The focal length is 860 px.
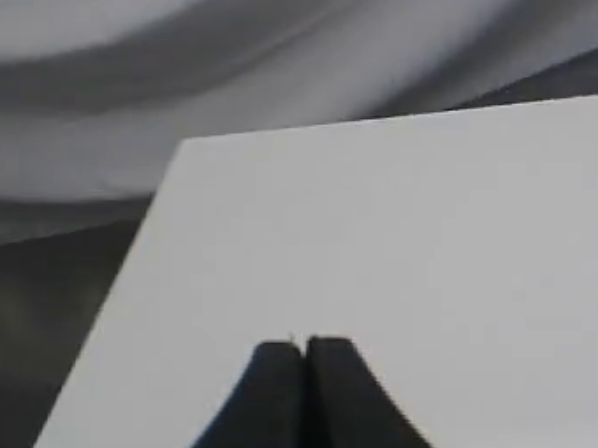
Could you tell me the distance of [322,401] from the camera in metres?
0.097

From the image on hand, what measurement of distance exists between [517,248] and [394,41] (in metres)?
0.406

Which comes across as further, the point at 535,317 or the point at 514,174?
the point at 514,174

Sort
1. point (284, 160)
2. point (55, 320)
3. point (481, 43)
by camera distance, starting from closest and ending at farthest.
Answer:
point (284, 160)
point (481, 43)
point (55, 320)

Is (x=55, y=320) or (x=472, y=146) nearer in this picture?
(x=472, y=146)

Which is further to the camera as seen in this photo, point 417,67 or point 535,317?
point 417,67

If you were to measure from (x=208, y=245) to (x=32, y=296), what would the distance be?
20.92 inches

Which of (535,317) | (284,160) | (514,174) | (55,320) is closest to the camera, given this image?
(535,317)

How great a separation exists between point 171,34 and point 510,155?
1.552ft

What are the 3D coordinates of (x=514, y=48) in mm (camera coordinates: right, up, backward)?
(245, 200, -982)

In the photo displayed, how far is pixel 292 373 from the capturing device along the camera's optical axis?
10.4 cm

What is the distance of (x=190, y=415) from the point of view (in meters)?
0.658

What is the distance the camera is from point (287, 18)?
99.1cm

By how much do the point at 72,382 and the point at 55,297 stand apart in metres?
0.488

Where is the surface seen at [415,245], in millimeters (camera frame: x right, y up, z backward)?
(93, -17, -691)

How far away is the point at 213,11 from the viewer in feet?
3.243

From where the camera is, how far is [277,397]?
9.7cm

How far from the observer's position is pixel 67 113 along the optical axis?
45.18 inches

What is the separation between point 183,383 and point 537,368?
271 mm

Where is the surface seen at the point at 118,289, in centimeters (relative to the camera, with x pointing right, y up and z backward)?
(-16.4, -5.9, -79.1)

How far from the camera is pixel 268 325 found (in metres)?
0.691

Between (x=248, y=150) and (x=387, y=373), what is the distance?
1.060 feet

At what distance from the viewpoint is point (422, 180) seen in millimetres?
740
